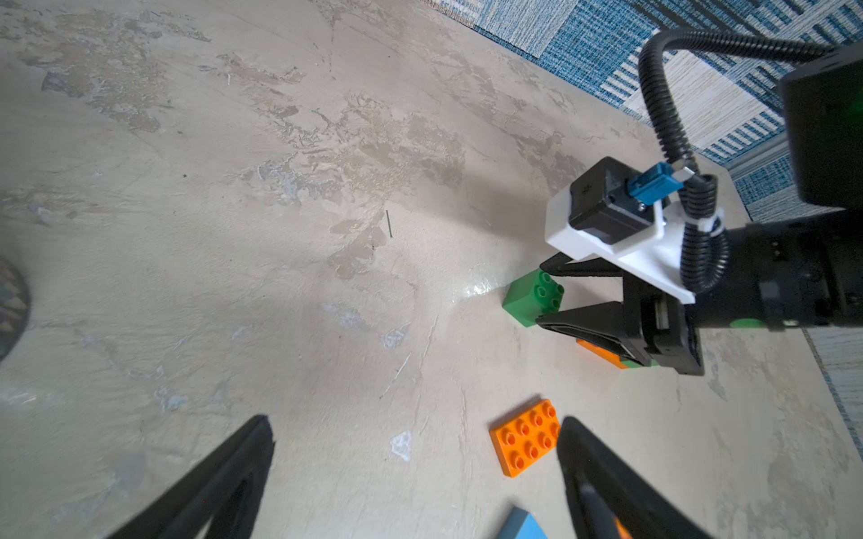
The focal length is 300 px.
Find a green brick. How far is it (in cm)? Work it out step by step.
Location: (535, 294)
Edges: (515, 318), (551, 278)
Size in the image = √((551 - 515)² + (318 - 278)²) = 54 px
Physical size ≈ 4.8 cm
Depth = focal length × physical size / size in the image = 300 × 4.8 / 54 = 26.7 cm
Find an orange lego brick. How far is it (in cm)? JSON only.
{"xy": [526, 436], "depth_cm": 23.7}
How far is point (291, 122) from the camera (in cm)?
27.8
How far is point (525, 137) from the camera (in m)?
0.41
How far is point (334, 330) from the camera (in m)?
0.22
